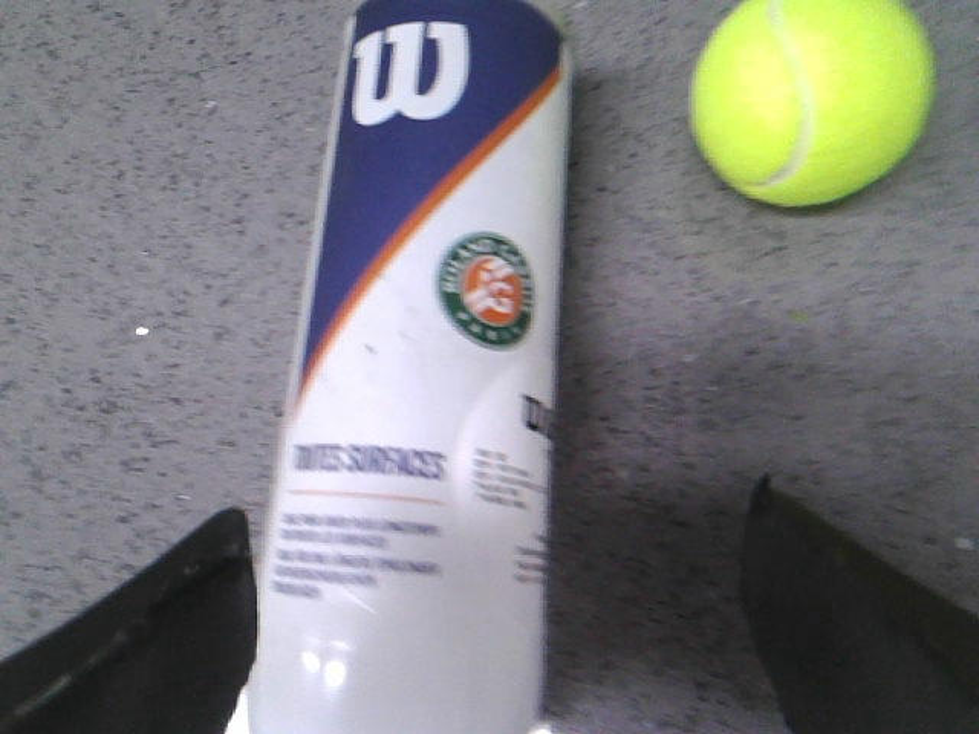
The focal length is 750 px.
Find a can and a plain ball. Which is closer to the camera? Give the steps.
Can: at (403, 577), depth ≈ 16.7 cm
Plain ball: at (811, 90), depth ≈ 20.5 cm
Depths: 16.7 < 20.5
Answer: can
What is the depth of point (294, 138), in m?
0.289
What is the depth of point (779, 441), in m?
0.235
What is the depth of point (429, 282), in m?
0.186
